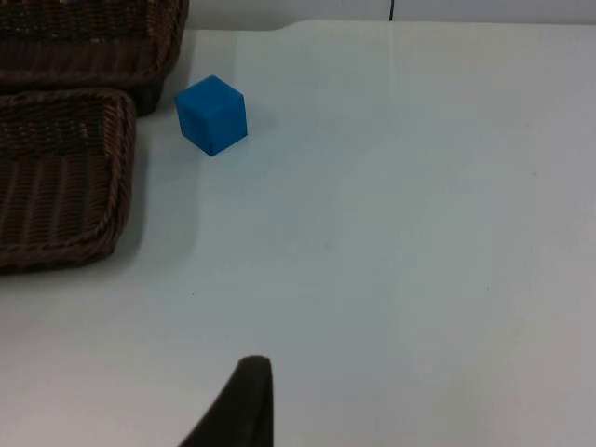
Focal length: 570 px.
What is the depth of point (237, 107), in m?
0.553
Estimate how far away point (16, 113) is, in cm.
52.8
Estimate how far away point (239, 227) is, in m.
0.510
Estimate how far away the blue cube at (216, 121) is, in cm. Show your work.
Real span ≈ 6.8 cm
Edge pixels: (194, 84), (231, 145)
Span in the image = √((231 - 194)² + (145 - 84)²) = 71 px
Distance from the camera = focal length · real span / span in the image = 570 · 6.8 / 71 = 54.6 cm
